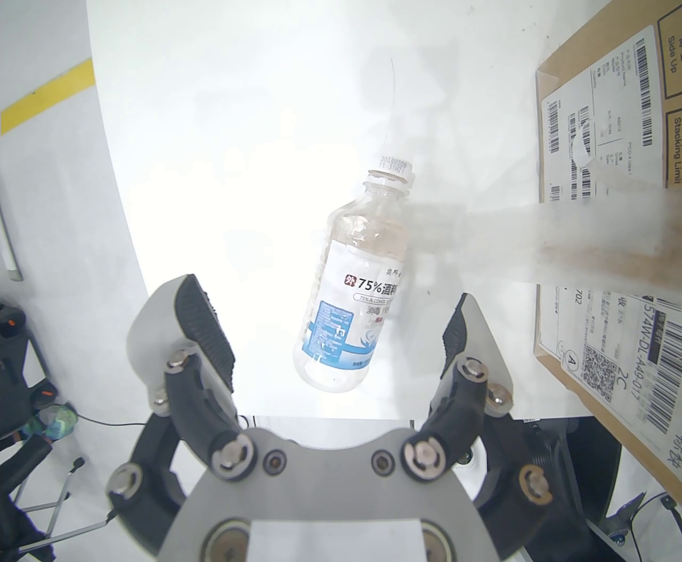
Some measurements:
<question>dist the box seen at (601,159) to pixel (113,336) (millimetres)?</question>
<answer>around 1552 mm</answer>
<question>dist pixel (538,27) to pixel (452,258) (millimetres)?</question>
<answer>around 182 mm</answer>
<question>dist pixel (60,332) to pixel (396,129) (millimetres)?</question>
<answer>around 1756 mm</answer>
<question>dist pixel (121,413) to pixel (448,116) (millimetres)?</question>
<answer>around 1767 mm</answer>
